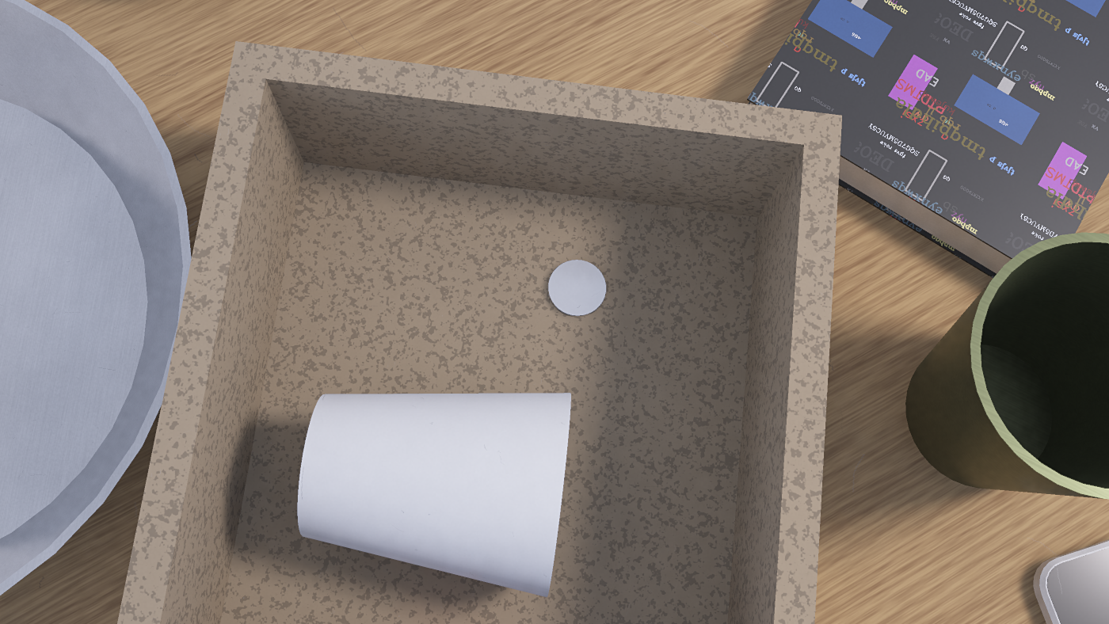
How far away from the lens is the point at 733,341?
0.43 meters

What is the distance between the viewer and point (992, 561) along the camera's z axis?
1.359ft

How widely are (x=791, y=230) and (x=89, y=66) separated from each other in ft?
0.83

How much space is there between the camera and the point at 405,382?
0.42 m

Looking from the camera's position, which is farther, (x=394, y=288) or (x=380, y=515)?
(x=394, y=288)

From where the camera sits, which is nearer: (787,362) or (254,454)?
(787,362)

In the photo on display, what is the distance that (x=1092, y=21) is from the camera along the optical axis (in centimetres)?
44.6

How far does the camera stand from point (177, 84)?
1.468ft

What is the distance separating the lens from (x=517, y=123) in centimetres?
38.0

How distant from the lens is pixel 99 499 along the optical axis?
1.190 ft

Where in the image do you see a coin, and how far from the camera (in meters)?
[577, 288], 0.428 meters

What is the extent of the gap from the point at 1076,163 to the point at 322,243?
0.29m

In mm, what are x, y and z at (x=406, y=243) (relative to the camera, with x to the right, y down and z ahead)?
(-56, -26, 432)

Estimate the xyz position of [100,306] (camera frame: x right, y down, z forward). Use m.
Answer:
(-0.168, -0.002, 0.420)

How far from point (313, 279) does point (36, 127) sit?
0.12m

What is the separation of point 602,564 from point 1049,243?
0.601 feet

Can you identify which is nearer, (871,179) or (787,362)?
(787,362)

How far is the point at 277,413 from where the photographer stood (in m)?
0.41
